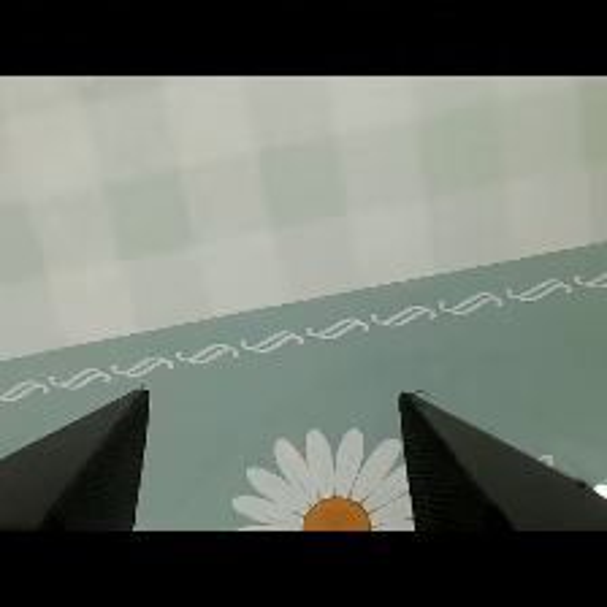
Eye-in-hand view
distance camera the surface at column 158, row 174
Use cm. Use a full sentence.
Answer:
The surface at column 158, row 174 sits 32.3 cm from the camera.
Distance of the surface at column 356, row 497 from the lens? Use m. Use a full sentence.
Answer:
The camera sees the surface at column 356, row 497 at a depth of 0.359 m.
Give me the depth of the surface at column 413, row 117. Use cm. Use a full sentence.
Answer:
The camera is separated from the surface at column 413, row 117 by 31.5 cm.
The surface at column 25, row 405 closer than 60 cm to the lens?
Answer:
Yes
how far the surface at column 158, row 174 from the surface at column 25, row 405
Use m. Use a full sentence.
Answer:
The Euclidean distance from the surface at column 158, row 174 to the surface at column 25, row 405 measures 0.144 m.
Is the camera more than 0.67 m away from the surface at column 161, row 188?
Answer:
No
